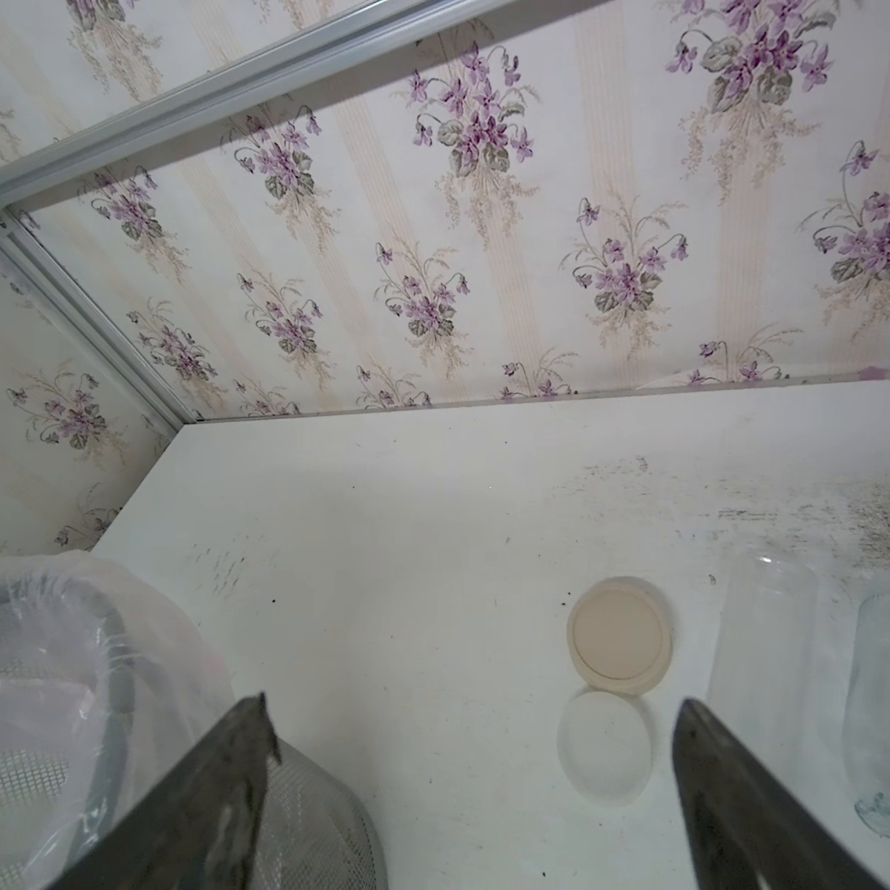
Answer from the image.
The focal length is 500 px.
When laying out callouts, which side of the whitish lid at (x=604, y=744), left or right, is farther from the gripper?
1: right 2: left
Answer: 1
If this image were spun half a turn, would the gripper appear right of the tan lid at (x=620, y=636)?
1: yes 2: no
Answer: 1
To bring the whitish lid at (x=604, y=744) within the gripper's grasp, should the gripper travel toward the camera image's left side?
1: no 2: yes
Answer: 1
